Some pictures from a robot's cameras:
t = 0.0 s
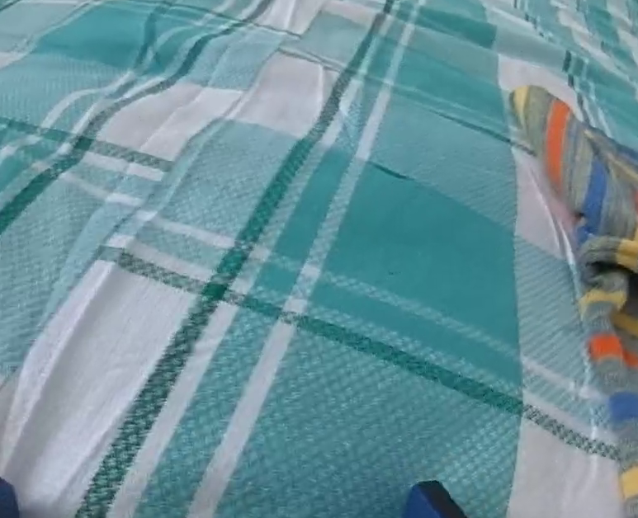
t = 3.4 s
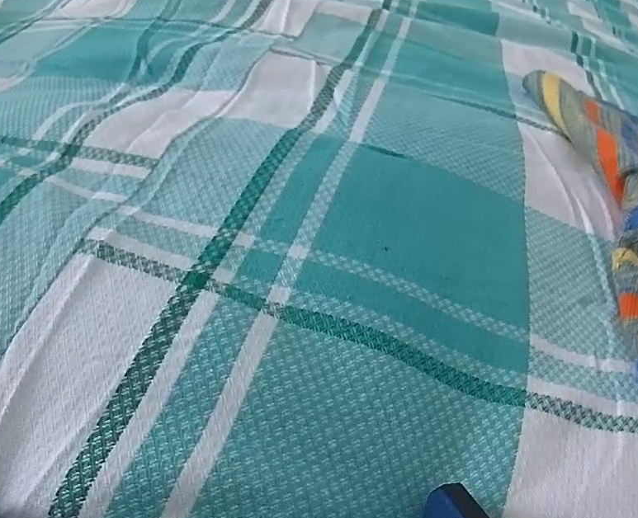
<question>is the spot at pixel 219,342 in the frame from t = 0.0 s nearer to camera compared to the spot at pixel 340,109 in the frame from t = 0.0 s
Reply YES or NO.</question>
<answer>YES</answer>
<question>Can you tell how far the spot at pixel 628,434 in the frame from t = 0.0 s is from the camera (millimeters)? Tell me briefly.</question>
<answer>133 mm.</answer>
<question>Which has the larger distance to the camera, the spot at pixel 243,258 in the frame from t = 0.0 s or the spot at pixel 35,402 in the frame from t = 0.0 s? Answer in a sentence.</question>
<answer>I think the spot at pixel 243,258 in the frame from t = 0.0 s.</answer>
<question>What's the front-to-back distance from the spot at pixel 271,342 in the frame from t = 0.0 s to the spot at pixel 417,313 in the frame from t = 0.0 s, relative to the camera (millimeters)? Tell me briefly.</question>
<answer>Roughly 22 mm farther from the camera.</answer>
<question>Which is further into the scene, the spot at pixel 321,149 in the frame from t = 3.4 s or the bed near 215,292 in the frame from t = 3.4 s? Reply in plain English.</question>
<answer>the spot at pixel 321,149 in the frame from t = 3.4 s</answer>
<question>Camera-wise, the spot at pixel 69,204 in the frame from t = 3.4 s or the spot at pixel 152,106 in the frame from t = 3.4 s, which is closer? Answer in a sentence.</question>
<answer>It looks like the spot at pixel 69,204 in the frame from t = 3.4 s is nearer.</answer>
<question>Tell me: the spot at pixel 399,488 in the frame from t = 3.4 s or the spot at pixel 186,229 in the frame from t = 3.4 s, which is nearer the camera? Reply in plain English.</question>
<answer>The spot at pixel 399,488 in the frame from t = 3.4 s, by the look of it.</answer>
